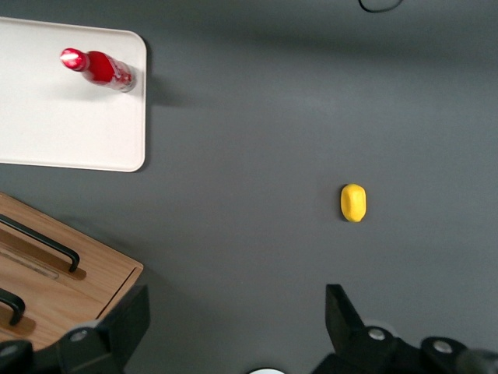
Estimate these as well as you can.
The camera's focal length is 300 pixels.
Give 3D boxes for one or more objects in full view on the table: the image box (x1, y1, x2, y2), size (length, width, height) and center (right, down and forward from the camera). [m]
- yellow oval object: [341, 184, 366, 222], [0.077, 0.041, 0.047], [0.217, 0.031, 0.631] m

